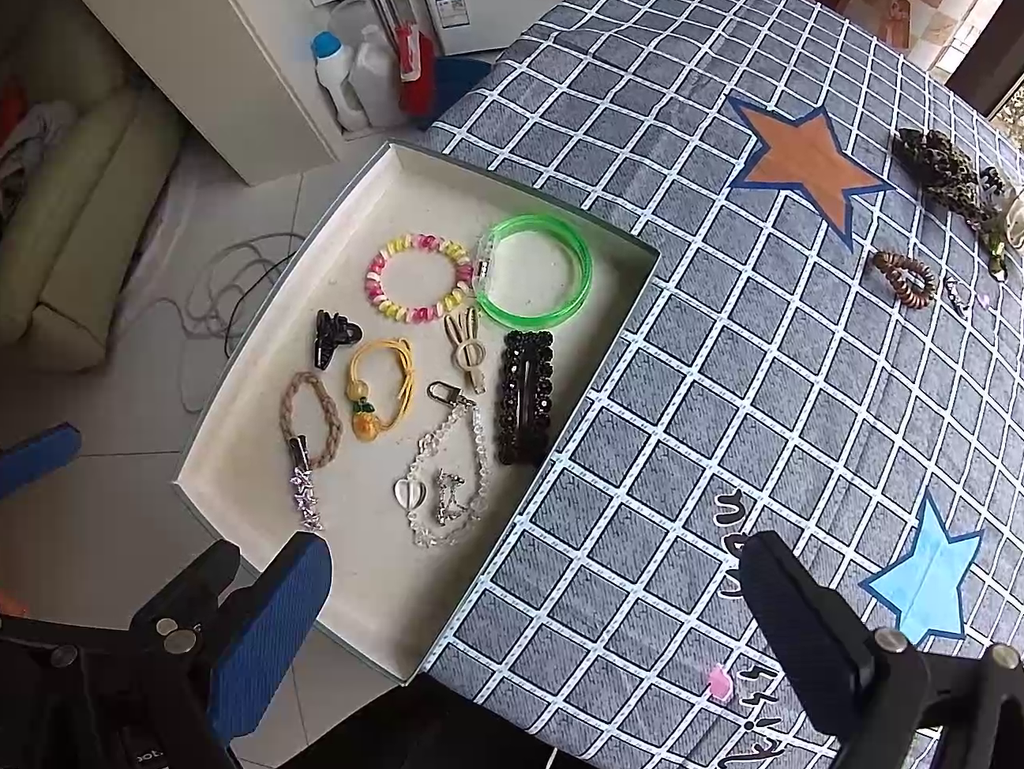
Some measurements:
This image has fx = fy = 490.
- What's the spatial distance between the blue checked cloth @ (705, 334) and the light blue star @ (926, 571)?
- 244 mm
- Which is the far one, the orange star @ (808, 160) or the light blue star @ (926, 571)?
- the orange star
- From the camera, how far is the shallow white tray?
- 302 mm
- What is the Euclidean distance between the orange star @ (808, 160) and the black beaded clip @ (525, 397)?
- 300 mm
- Determine the physical width of the black beaded clip.
- 31 mm
